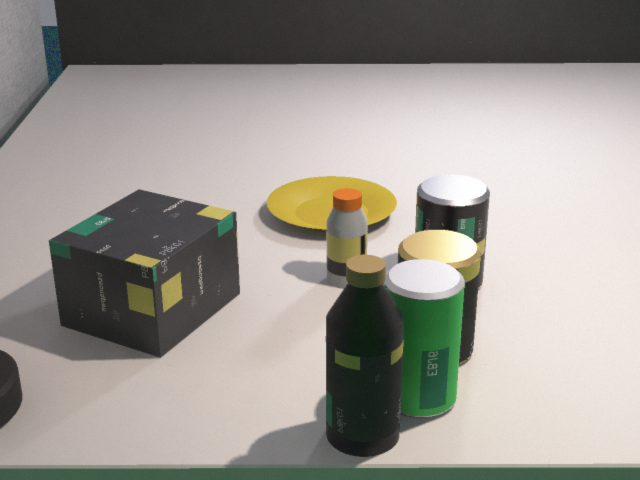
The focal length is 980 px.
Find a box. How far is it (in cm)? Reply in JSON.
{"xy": [146, 270], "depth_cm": 87.7}
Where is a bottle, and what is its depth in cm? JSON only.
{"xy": [364, 362], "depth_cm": 74.5}
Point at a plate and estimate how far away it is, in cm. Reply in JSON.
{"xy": [316, 200], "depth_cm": 122.7}
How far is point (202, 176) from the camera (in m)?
1.31
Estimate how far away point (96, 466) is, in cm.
77.7
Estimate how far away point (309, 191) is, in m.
1.24
